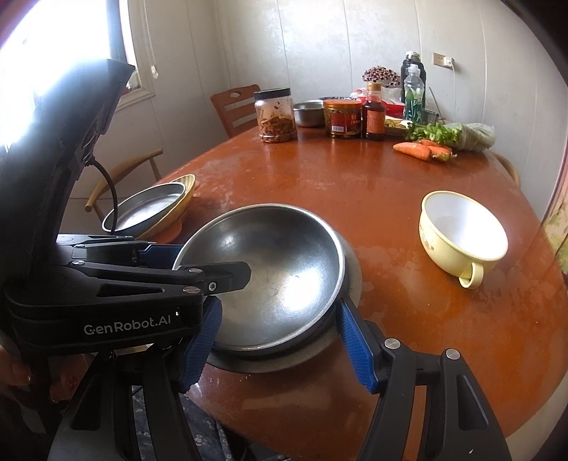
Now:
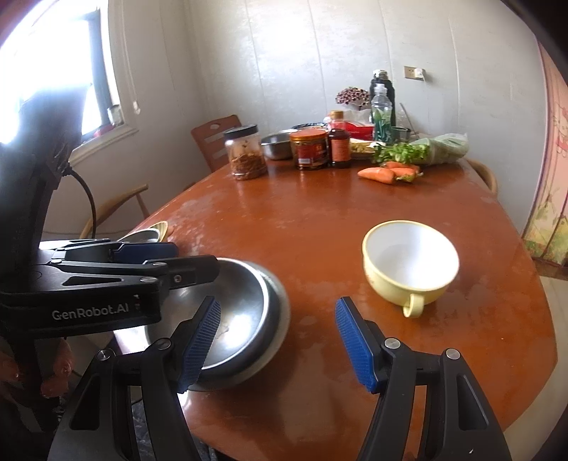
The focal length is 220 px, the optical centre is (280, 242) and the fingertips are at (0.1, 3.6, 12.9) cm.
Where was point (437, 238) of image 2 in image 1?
[485, 214]
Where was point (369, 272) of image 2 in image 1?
[429, 237]
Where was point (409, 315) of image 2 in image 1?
[469, 285]
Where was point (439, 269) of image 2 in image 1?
[490, 243]
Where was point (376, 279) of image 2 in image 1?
[438, 245]
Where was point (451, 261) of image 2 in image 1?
[500, 238]
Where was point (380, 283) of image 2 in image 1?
[442, 249]
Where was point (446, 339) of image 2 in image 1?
[493, 317]
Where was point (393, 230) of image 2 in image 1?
[444, 200]
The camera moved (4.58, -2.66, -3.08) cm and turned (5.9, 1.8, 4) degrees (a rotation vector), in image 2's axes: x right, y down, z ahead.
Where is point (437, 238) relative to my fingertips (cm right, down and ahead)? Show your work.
In image 1: (485, 214)
Lens distortion: too large to triangulate
Depth ≈ 21.6 cm
Right of the camera ≈ 19.0 cm
Down from the camera ≈ -0.5 cm
From the fingertips = (right, down, depth) − fingertips = (19.0, -0.5, 21.6) − (0.1, 3.6, 12.9) = (18.9, -4.1, 8.7) cm
Would the fingertips close on that exact spot? no
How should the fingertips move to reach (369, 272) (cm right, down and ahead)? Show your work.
In image 1: (429, 237)
Lens distortion: too large to triangulate
Depth ≈ 21.0 cm
Right of the camera ≈ 9.1 cm
Down from the camera ≈ 3.1 cm
From the fingertips = (right, down, depth) − fingertips = (9.1, 3.1, 21.0) − (0.1, 3.6, 12.9) = (9.0, -0.5, 8.1) cm
Would the fingertips close on that exact spot? no
